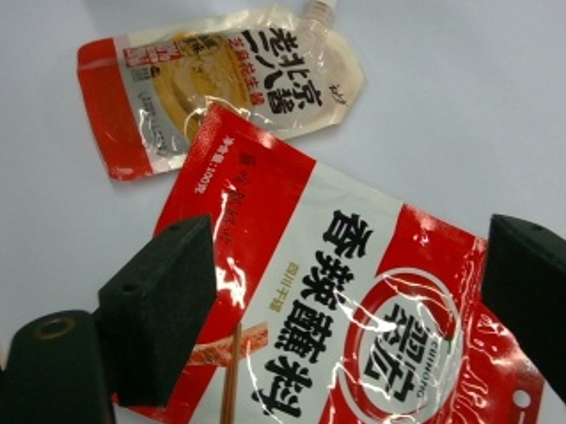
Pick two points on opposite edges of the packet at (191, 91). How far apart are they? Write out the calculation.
Actual size ≈ 16.1 cm
Opposite edges: (88, 115), (353, 56)
Size in the image = √((353 − 88)² + (115 − 56)²) = 271 px
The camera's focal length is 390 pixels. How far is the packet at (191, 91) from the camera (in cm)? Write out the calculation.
Depth = focal length × actual size ÷ size in the image = 390 × 16.1 ÷ 271 = 23.2 cm
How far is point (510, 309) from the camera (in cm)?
8.7
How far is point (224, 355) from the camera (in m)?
0.181
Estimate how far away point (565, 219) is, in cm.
25.4
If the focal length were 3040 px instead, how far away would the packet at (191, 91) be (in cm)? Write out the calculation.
Depth = focal length × actual size ÷ size in the image = 3040 × 16.1 ÷ 271 = 180.6 cm
